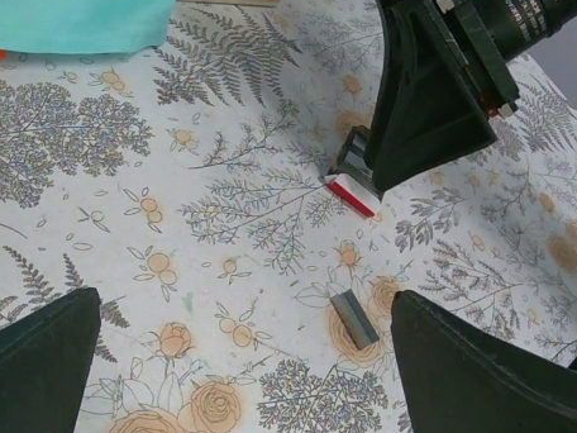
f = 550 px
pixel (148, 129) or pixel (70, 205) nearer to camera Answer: pixel (70, 205)
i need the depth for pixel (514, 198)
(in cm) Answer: 50.3
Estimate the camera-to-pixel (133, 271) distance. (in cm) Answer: 28.3
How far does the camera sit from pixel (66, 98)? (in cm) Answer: 31.8
